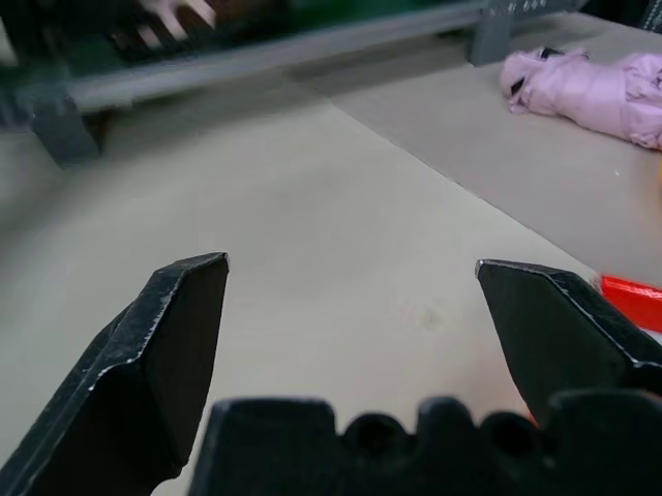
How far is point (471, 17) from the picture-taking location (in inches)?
17.17

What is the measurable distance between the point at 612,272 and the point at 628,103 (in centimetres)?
17.5

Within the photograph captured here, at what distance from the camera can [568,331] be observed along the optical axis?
70 mm

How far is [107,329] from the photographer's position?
0.065m

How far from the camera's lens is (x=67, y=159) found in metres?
0.388

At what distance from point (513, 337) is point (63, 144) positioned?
1.390ft

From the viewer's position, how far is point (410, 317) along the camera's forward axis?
232 mm

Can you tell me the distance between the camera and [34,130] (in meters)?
0.364

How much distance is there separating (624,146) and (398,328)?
0.274 metres

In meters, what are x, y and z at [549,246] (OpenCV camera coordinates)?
(0.144, 0.000, 0.264)

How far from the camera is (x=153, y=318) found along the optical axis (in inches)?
2.58

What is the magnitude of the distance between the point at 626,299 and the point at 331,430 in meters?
0.226

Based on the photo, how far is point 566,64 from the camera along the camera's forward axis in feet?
1.193

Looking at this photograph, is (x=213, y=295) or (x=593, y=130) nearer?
(x=213, y=295)

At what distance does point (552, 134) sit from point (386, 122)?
0.482 ft

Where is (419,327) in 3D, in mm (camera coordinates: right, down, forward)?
(51, 45, 227)

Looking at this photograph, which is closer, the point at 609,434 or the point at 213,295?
the point at 609,434

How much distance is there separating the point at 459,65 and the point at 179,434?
497mm

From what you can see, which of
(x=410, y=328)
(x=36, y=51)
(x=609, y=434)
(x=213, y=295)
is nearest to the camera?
(x=609, y=434)

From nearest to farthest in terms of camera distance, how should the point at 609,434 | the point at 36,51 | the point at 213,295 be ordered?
the point at 609,434 → the point at 213,295 → the point at 36,51

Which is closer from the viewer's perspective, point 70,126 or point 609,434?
point 609,434

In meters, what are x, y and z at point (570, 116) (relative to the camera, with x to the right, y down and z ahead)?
(0.221, -0.118, 0.370)

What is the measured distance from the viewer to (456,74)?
45.0cm
